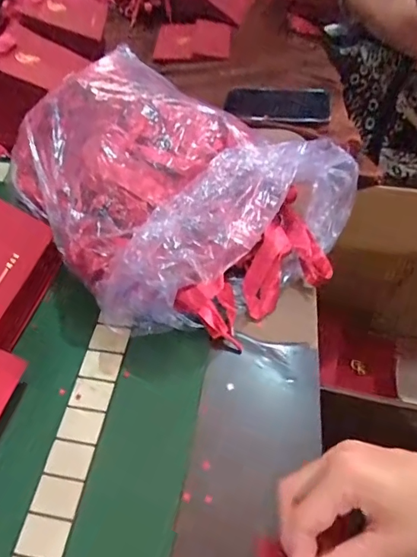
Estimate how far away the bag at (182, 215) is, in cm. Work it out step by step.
Edge pixels: (19, 128), (333, 272)
Physical size ≈ 39.5 cm
Size in the image = √((333 − 19)² + (272 − 128)²) = 345 px
Focal length ≈ 470 px
Distance = focal length × physical size / size in the image = 470 × 39.5 / 345 = 53.8 cm
